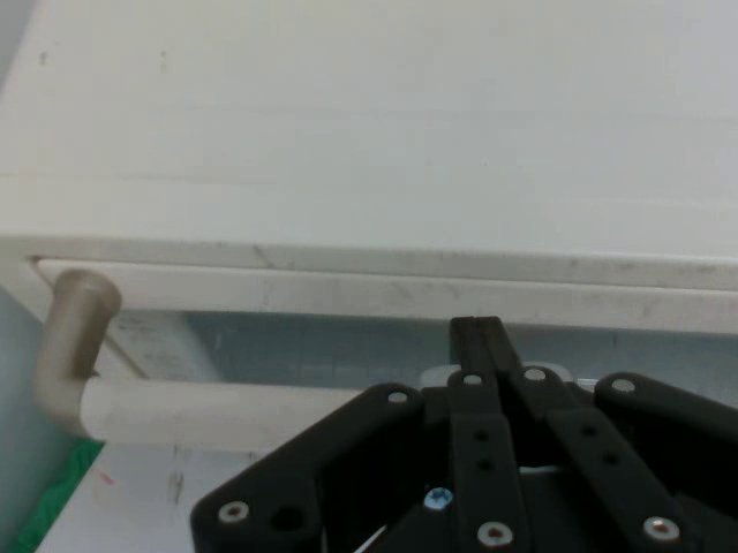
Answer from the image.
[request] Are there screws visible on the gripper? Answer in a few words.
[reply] Yes, several screws are visible.
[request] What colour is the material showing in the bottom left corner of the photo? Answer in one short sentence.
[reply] The material in the bottom left corner is green.
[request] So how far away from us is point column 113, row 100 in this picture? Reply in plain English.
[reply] Relative to the camera, point column 113, row 100 sits at a depth of 24cm.
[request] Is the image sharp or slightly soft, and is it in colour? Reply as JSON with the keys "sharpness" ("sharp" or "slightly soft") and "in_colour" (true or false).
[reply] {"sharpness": "slightly soft", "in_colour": true}
